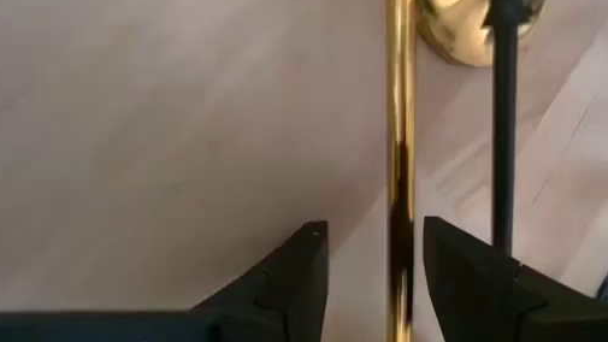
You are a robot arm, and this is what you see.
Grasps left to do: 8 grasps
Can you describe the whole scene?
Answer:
Two dark gripper fingers reach in from the bottom of the view, with a shiny gold rod running between them. On the right there is a thin black rod, and behind its top is a rounded, polished gold piece. The background is a pale, slightly pinkish surface with faint diagonal streaks.
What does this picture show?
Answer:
A close-up from a gripper camera shows two dark gripper fingers on either side of a shiny gold rod, above a pale surface.
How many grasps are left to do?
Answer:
There are 8 grasps left to do.
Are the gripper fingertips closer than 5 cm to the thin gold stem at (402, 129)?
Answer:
yep
